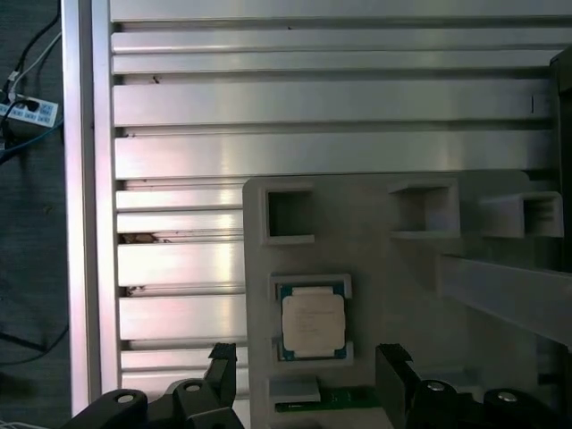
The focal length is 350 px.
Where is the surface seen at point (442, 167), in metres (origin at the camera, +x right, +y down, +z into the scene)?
(0.120, -0.039, 0.269)

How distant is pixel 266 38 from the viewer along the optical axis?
26.7 centimetres

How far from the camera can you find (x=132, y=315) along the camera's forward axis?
262 millimetres

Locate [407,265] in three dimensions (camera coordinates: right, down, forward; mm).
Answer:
(90, 35, 262)

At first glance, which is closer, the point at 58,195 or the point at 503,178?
the point at 503,178

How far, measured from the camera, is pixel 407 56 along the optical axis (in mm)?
269

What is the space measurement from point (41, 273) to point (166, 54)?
1.083 meters

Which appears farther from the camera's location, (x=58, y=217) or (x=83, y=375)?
(x=58, y=217)

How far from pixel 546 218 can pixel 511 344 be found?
3.94 inches

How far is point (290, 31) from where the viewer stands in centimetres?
26.8

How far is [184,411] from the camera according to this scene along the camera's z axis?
0.091 meters

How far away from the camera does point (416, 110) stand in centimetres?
26.9

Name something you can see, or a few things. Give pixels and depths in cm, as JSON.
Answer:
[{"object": "slatted metal table", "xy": [313, 99], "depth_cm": 26.7}, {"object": "cpu", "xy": [313, 323], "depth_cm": 24.4}]

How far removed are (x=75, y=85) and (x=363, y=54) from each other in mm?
218

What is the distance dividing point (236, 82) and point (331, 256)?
0.486 feet

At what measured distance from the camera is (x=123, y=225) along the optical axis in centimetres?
26.3

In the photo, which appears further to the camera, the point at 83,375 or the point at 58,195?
the point at 58,195

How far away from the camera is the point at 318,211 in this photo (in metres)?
0.260
